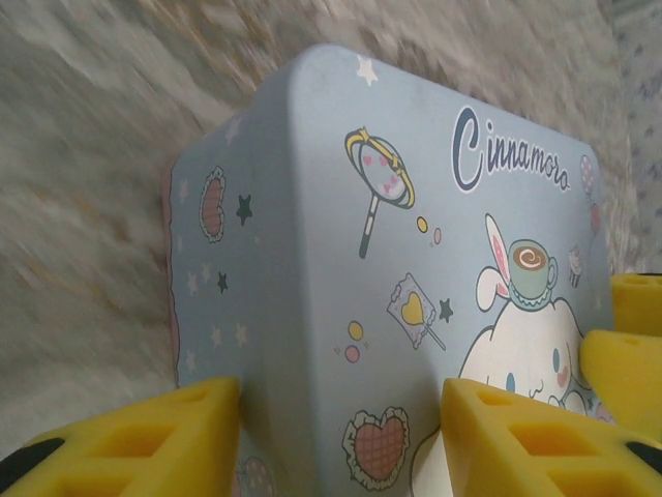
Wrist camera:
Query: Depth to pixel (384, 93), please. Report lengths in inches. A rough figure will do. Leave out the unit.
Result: 3
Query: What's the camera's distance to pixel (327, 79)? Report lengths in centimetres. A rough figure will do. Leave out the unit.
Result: 8
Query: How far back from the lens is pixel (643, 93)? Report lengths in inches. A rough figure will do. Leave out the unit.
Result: 22
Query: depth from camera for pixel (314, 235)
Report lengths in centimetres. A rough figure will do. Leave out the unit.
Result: 7
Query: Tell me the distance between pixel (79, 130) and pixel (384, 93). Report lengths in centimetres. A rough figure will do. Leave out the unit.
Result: 9
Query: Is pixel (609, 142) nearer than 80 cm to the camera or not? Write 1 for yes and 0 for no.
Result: 1
